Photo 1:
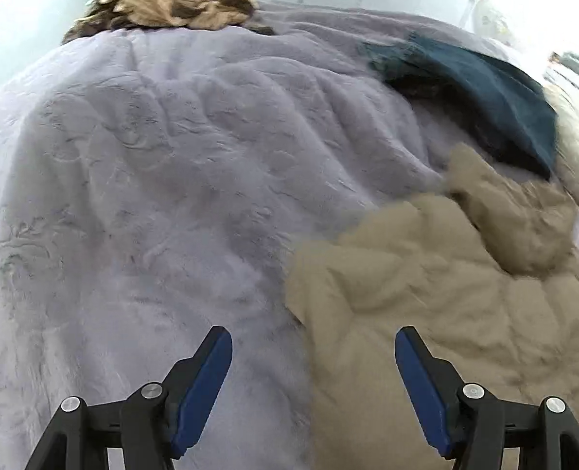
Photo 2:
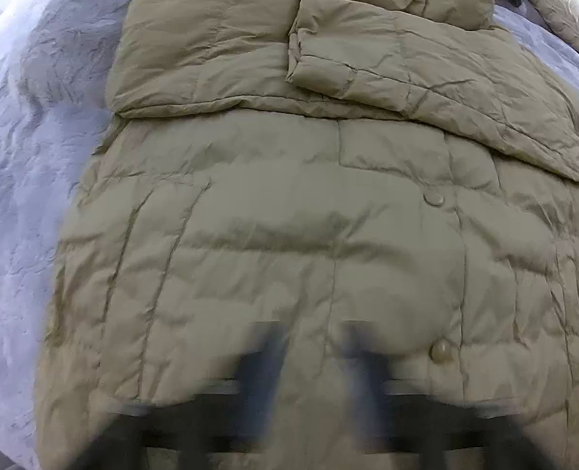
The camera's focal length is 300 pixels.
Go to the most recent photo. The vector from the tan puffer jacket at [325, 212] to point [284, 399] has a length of 4.1 inches.
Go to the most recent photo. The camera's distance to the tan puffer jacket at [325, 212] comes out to 6.6 inches.
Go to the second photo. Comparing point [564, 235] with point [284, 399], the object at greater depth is point [564, 235].
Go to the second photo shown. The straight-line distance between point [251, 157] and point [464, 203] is 5.7 inches.
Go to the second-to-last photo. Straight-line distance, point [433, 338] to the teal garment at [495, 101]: 15.8 inches.
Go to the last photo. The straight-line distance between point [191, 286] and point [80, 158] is 7.8 inches.
